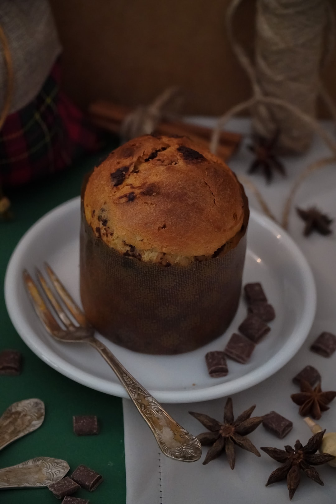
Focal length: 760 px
* **the chocolate chunk at (x=254, y=328) est. width:** 1.1cm.
* **the cinnamon stick at (x=193, y=131) or the white ceramic plate larger:** The white ceramic plate.
* **camera proximity the tied twine bow at (x=151, y=114) vs the star anise at (x=227, y=433):** The star anise.
* **the chocolate chunk at (x=254, y=328) range from camera:** 36.7cm.
* **gripper opening for the star anise at (x=227, y=433):** 2.9cm.
